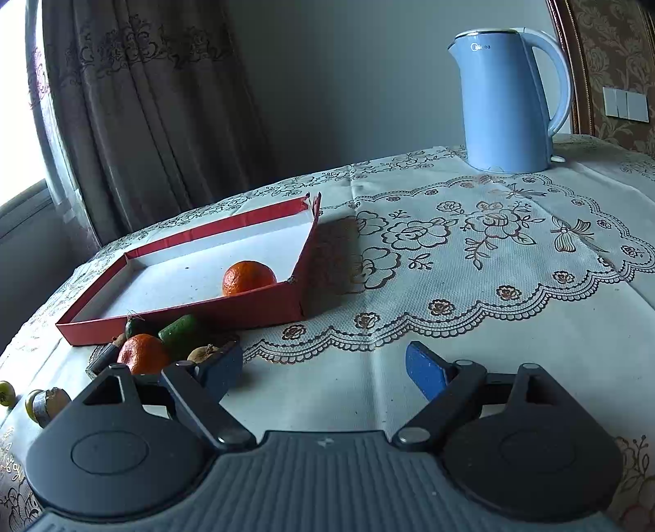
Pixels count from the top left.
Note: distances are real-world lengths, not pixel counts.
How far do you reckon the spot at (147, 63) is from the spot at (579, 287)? ~46.1 in.
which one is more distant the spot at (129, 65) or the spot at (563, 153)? The spot at (129, 65).
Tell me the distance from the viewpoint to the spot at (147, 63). ~27.9 in.
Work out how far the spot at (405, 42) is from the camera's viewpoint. ~30.9 in.
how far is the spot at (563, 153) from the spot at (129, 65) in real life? ~47.1 in.
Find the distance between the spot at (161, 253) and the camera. ~15.8 in.
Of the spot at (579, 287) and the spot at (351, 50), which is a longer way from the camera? The spot at (351, 50).
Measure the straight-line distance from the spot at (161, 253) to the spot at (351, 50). ~38.1 in.
